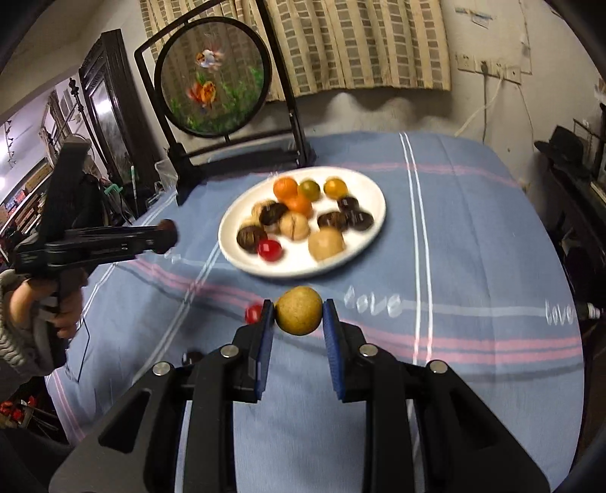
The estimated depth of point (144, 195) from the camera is 1.411 m.
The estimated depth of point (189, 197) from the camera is 0.553 m.
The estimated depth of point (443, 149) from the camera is 0.410 m.
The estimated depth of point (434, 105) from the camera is 0.757 m.
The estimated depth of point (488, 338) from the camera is 0.160 m.
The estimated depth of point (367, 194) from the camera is 0.345 m.
